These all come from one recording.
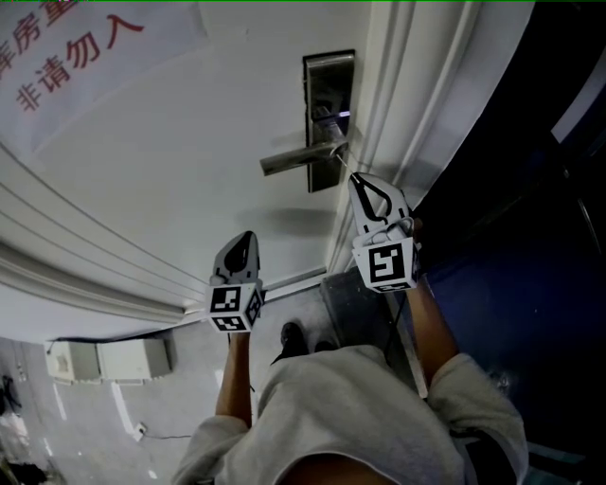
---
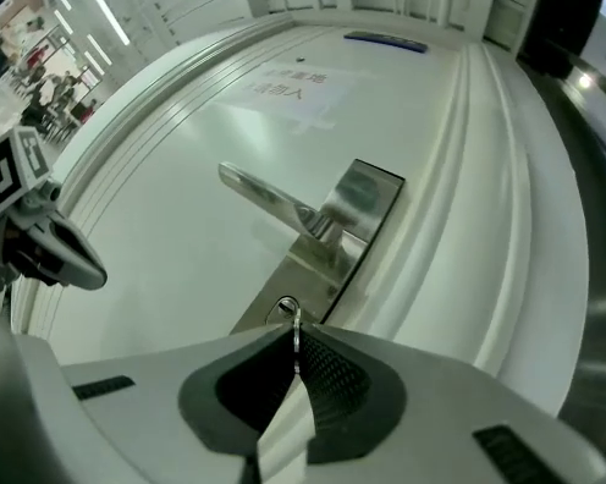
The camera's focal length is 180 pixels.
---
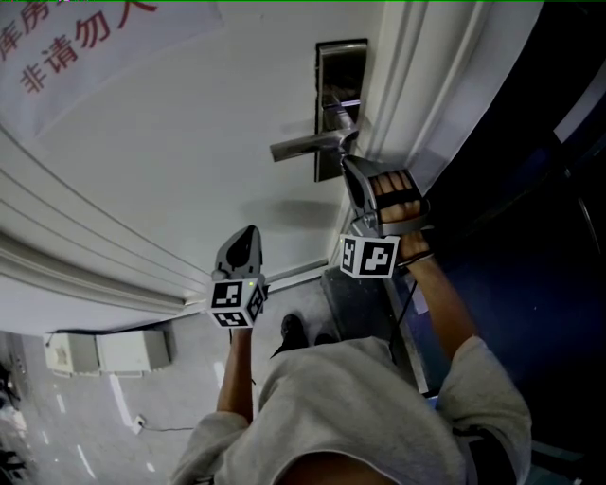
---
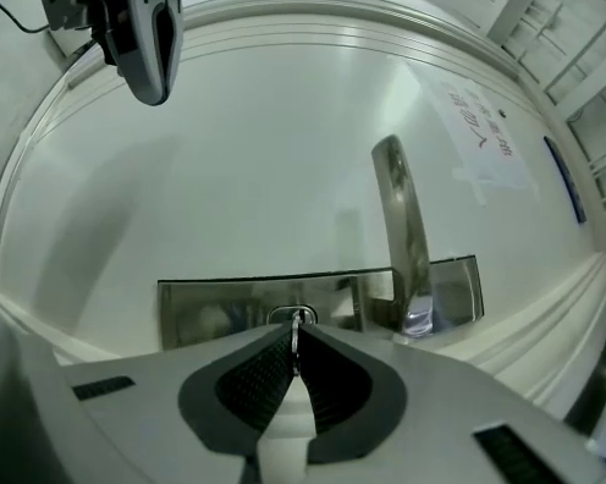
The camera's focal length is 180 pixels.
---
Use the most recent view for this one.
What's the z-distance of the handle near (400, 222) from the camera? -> 4.4 inches
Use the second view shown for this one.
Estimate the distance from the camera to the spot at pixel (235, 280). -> 7.9 inches
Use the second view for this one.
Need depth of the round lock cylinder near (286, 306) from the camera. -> 6.9 inches
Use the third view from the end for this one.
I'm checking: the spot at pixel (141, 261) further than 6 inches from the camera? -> yes
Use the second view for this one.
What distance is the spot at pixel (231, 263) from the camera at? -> 8.2 inches
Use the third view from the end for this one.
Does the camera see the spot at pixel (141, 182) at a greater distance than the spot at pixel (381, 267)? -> yes
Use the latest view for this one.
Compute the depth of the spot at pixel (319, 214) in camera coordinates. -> 7.1 inches
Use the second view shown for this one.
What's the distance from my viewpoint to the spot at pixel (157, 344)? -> 7.2 inches
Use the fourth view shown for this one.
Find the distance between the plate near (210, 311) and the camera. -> 5.8 inches
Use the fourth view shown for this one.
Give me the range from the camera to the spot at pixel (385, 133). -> 8.2 inches
